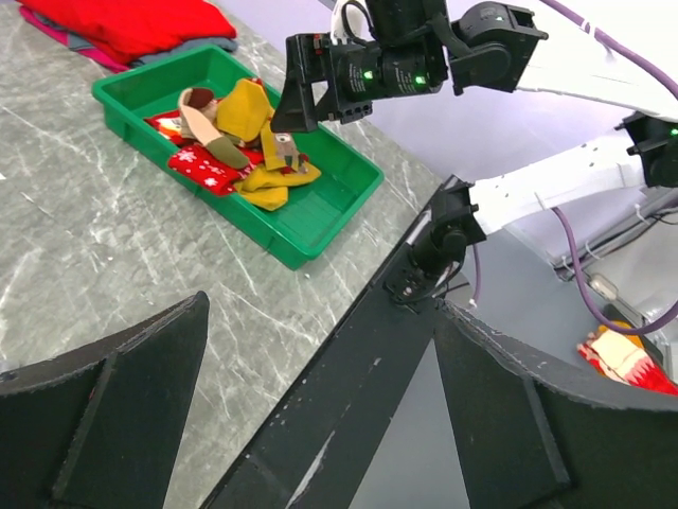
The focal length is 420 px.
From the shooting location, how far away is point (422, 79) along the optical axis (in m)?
0.41

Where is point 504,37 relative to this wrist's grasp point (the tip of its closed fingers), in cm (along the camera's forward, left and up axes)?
(22.1, -15.7, 21.5)

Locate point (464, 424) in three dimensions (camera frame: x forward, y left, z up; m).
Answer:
(0.116, -0.036, -0.047)

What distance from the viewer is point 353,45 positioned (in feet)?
1.50

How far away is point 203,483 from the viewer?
1.288 feet

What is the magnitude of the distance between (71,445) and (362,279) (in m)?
0.55

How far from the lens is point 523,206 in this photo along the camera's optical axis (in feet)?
1.73

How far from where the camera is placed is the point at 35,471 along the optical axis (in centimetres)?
6.7

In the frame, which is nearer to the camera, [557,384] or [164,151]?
[557,384]

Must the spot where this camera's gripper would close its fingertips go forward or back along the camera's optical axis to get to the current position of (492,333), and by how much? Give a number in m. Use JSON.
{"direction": "back", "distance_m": 0.041}

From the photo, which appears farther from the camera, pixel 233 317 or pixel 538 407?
pixel 233 317

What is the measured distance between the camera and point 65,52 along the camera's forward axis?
0.63 meters

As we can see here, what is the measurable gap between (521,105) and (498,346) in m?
0.76

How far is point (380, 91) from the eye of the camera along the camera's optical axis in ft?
1.46

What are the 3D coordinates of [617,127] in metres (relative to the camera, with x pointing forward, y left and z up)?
(0.474, -0.323, 0.150)

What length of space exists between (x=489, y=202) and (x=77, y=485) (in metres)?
0.54

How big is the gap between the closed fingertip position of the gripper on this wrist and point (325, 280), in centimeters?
44.0

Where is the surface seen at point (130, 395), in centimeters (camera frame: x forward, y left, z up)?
(9.5, 4.8, -3.2)

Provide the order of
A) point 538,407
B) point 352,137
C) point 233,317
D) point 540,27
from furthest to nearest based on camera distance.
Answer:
point 352,137, point 233,317, point 540,27, point 538,407

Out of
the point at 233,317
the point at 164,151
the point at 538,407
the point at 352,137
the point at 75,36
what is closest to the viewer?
the point at 538,407

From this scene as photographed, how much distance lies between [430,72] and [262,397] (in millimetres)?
384

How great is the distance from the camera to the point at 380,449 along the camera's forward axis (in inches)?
18.91

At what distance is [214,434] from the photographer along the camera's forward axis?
1.378ft

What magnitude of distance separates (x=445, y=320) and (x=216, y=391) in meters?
0.37

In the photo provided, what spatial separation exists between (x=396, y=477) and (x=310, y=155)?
504 millimetres

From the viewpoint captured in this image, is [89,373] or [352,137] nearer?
[89,373]

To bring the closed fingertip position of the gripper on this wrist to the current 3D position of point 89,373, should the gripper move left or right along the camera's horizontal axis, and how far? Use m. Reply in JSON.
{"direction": "left", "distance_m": 0.043}
